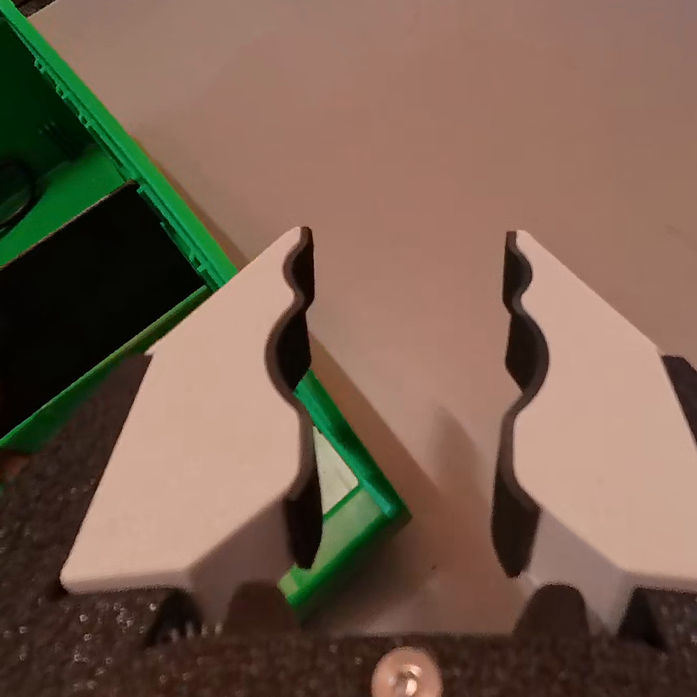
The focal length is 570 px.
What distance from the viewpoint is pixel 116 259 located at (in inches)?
9.49

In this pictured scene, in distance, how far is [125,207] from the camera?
0.733 feet

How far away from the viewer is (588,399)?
0.08m

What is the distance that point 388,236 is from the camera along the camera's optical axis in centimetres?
27.5

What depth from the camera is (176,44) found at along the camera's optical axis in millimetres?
360

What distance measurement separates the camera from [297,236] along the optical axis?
130 millimetres

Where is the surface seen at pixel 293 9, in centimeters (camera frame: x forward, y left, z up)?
(34.8, 3.2, 21.7)

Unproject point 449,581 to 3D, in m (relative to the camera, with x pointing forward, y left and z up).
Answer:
(0.218, -0.040, -0.084)

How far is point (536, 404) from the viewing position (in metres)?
0.08

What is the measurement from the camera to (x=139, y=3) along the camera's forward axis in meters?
0.38

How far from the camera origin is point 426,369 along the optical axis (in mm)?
248

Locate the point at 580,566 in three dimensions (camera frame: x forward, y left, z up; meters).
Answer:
(0.066, -0.028, -0.025)
